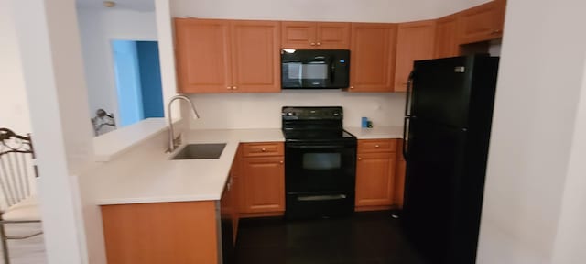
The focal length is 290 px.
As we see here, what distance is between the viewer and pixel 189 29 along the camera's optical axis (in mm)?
2943

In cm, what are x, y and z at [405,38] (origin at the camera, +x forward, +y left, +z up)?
(311, -120, 99)

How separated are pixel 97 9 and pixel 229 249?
4073 millimetres

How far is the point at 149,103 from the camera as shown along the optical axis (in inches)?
231

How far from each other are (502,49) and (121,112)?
5.10m

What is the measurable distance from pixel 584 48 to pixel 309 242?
223 centimetres

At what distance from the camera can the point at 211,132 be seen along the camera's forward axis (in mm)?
3316

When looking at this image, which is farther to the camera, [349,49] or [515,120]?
[349,49]

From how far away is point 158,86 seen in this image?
586 cm

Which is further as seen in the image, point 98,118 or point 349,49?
point 98,118

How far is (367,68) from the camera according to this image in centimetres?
320

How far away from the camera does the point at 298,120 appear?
3.44 meters

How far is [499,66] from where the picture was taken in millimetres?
1692

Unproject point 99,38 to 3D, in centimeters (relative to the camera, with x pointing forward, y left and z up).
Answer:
(425, 283, 136)

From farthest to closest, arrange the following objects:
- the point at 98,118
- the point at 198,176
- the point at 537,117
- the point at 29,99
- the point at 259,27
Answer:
the point at 98,118 > the point at 259,27 > the point at 198,176 > the point at 537,117 > the point at 29,99

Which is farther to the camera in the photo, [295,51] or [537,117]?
[295,51]

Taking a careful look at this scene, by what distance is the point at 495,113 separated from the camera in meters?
1.73

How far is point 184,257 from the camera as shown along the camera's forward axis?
62.3 inches

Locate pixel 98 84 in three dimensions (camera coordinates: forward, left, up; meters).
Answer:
(4.43, 2.96, 0.72)

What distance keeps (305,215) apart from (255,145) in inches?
35.3

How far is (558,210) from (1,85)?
476cm

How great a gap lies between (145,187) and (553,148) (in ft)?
6.76

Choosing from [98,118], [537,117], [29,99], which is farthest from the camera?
[98,118]
